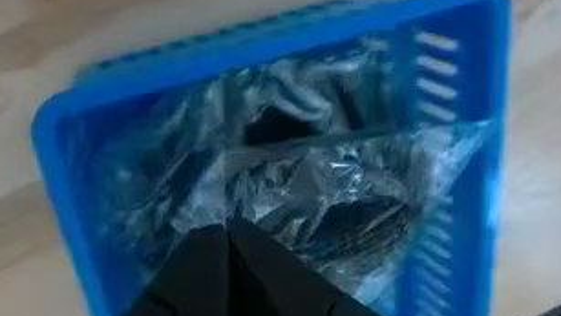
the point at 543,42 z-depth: 0.245 meters.
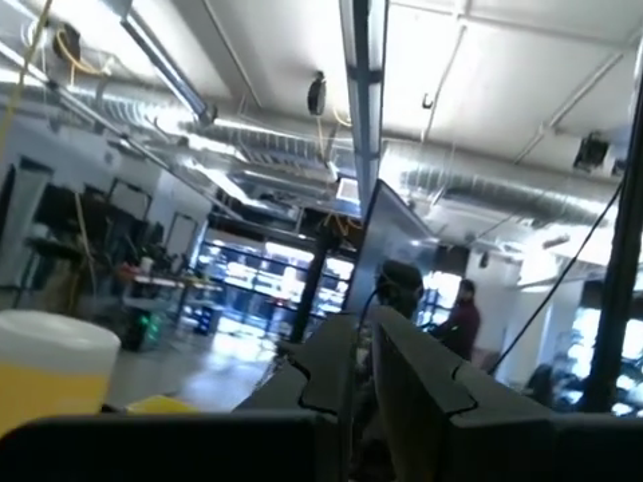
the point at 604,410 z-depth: 0.698 meters.
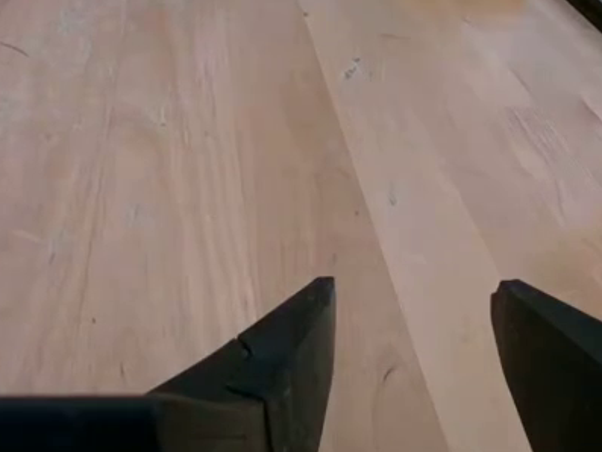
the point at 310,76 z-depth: 0.252 meters.
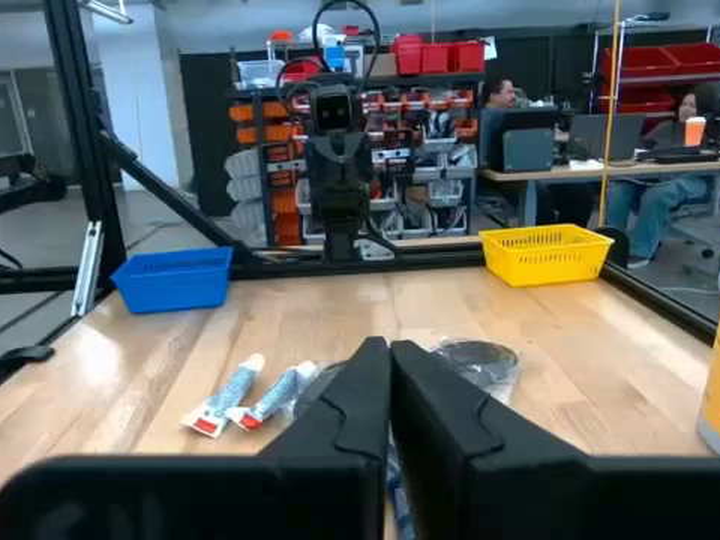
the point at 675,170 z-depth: 2.231 meters.
